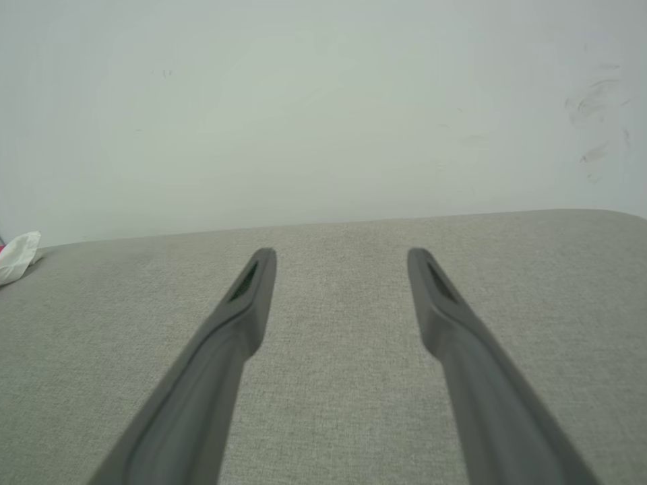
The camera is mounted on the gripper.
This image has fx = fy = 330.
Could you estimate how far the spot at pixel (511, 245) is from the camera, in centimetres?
36.9 cm, roughly.

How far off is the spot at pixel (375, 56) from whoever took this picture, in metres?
Roughly 0.545 m from the viewpoint.

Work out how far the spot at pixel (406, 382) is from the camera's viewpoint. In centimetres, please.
I'd estimate 23.4 cm.

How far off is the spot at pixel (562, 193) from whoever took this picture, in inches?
It's about 23.4 in away.

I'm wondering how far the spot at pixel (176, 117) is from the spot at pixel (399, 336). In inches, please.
It's about 24.2 in.

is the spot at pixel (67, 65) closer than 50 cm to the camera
No.

